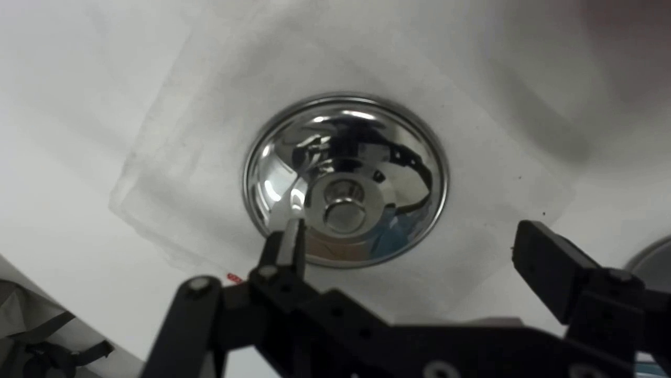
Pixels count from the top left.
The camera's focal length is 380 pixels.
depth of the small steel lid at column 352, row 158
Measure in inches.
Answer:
6.4 in
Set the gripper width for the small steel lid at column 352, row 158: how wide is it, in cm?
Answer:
9.2 cm
